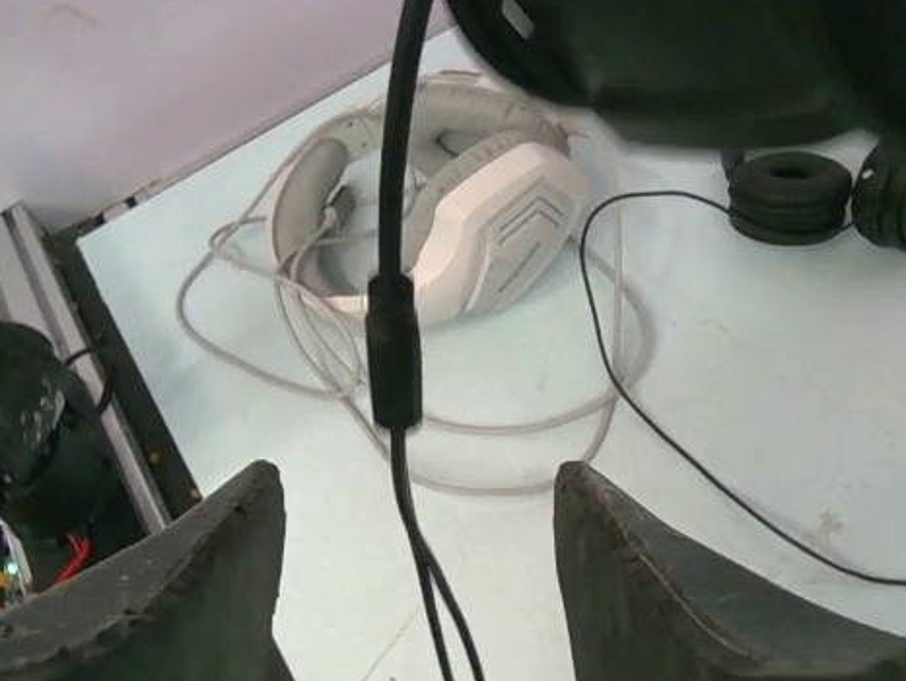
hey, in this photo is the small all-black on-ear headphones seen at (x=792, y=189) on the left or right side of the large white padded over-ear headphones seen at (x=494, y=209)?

right

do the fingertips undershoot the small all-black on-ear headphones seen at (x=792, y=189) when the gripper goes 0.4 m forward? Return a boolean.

false

